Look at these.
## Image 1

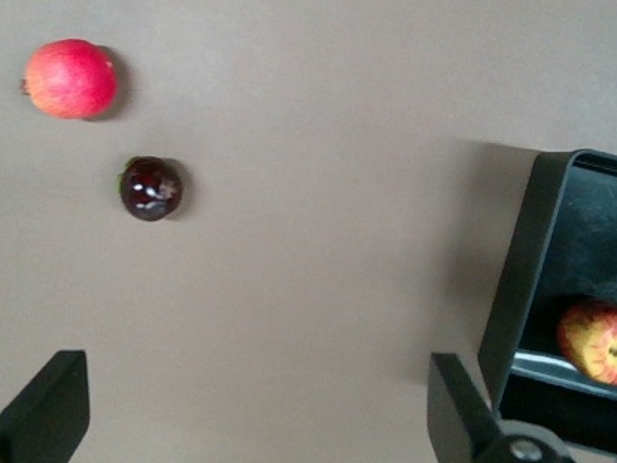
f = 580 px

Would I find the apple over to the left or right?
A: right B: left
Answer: A
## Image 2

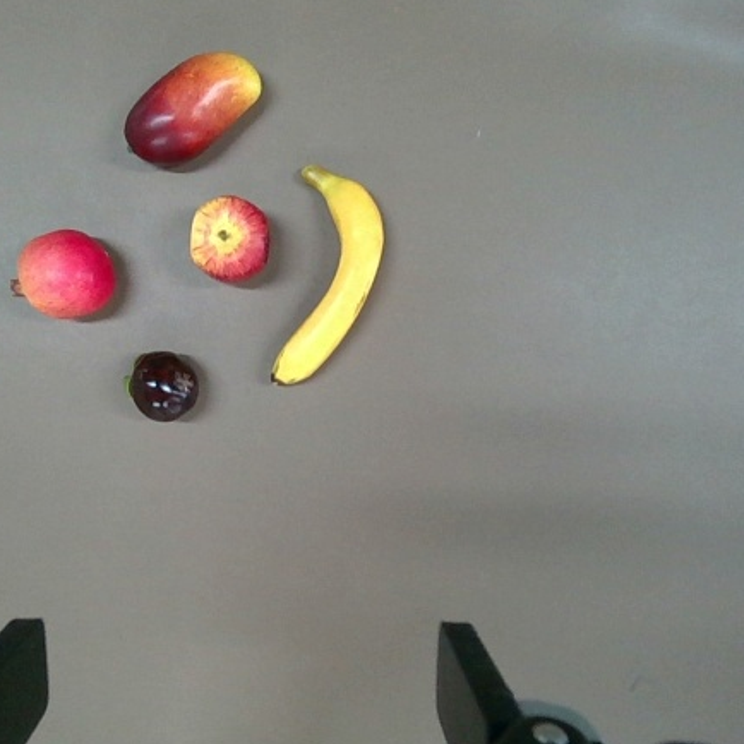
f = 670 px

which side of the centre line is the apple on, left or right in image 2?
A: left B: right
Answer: A
